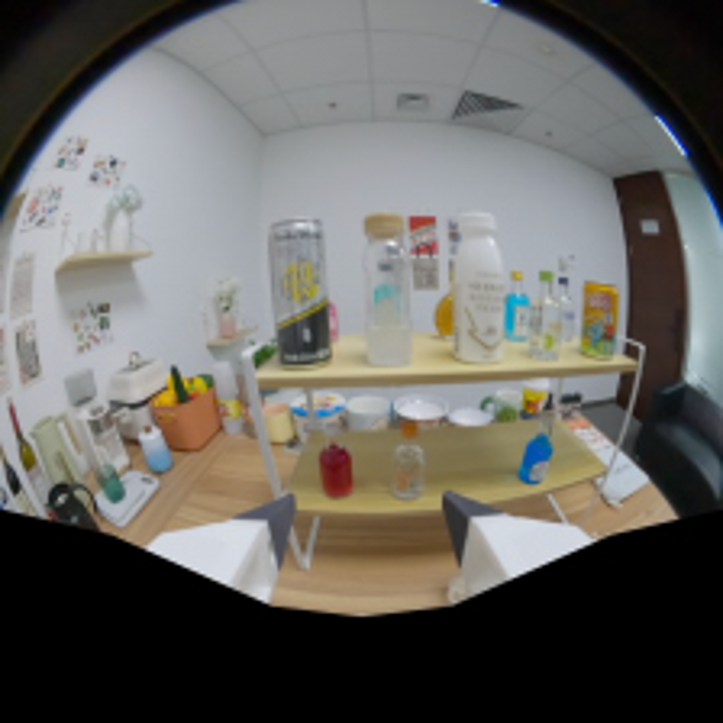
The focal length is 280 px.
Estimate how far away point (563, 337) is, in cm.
33.3
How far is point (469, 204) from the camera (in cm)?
178.1
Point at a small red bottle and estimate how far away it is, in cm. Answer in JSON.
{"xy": [337, 469], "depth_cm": 30.7}
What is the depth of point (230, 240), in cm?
150.6
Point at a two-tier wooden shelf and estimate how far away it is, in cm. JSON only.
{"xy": [485, 369], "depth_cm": 24.5}
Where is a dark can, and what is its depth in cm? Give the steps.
Position in the image: (301, 292)
Endpoints: (271, 294), (323, 290)
Span in pixels = √((323 - 271)² + (294 - 290)²) = 52 px
True span ≈ 4.9 cm
Distance from the camera = focal length × true span / span in pixels = 280 × 4.9 / 52 = 26.4 cm
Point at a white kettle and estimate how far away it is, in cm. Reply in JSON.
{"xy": [137, 388], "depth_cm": 61.2}
